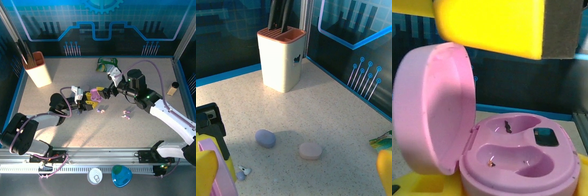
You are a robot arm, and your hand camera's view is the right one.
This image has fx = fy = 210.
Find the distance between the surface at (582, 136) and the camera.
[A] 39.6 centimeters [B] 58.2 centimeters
B
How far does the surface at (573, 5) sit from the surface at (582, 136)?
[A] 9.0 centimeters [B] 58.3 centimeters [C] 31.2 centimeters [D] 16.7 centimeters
B
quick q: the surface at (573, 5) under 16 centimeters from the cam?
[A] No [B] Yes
B
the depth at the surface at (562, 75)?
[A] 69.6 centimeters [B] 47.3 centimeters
A
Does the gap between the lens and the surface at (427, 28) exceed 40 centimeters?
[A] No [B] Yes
B
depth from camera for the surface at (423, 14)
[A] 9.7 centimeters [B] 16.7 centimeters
B
